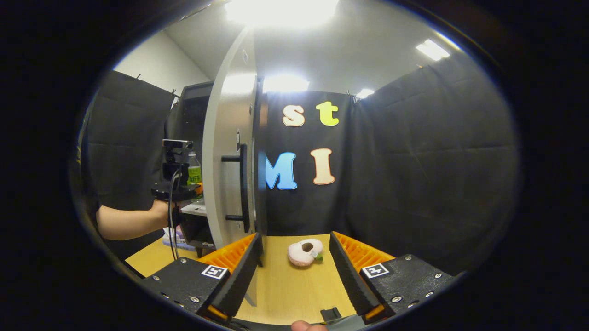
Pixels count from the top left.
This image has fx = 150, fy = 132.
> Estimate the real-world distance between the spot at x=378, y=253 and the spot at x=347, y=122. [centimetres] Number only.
125.6
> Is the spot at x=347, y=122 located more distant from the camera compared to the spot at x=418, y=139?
Yes.
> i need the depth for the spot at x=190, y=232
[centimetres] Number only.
43.9
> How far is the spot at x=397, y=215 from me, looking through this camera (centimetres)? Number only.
65.2
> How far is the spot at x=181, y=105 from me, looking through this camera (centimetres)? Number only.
42.5
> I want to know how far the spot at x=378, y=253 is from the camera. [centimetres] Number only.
8.5
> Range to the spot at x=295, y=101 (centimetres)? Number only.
116.3
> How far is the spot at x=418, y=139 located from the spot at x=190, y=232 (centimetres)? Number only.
119.9
